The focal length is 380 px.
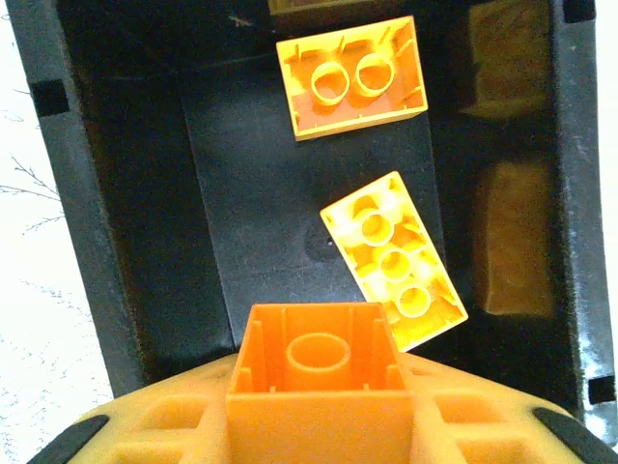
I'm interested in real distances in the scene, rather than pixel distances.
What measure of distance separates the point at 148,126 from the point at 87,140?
0.120 ft

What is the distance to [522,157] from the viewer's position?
0.325ft

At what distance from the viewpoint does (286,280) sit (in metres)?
0.163

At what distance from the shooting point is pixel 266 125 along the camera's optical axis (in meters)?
0.153

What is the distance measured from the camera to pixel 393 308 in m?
0.146

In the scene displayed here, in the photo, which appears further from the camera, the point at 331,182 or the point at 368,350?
the point at 331,182

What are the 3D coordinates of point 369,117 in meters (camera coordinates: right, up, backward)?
(0.020, 0.041, -0.133)

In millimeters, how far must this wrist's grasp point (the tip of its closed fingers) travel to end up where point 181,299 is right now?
50

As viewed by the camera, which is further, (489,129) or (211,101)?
(211,101)

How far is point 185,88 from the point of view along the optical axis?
14.9 centimetres

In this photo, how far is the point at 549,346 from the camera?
0.102m

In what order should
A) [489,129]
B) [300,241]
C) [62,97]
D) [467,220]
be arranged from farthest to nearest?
[300,241] → [467,220] → [489,129] → [62,97]

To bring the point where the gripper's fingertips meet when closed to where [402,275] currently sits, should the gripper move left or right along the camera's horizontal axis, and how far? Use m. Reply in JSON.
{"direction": "right", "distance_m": 0.032}

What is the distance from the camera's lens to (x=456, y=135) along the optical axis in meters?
0.135

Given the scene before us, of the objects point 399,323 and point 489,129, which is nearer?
point 489,129

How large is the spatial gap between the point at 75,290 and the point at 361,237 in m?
0.126

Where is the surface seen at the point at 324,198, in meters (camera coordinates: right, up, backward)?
(0.005, 0.014, -0.158)

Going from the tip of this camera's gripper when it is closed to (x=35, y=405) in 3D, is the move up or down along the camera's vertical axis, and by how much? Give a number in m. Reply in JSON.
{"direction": "down", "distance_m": 0.045}

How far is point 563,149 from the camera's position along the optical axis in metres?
0.084

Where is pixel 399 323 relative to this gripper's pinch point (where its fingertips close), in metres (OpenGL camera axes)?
(0.032, -0.001, -0.053)

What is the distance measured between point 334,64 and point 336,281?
3.41 inches

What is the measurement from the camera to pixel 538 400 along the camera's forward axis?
67 millimetres

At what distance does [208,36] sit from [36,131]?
88 mm

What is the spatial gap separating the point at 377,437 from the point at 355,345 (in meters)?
0.027

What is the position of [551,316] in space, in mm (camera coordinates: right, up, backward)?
(64, -22, -99)

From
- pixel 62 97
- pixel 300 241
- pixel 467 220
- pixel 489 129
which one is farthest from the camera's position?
pixel 300 241

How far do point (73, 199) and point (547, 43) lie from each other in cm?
10.9
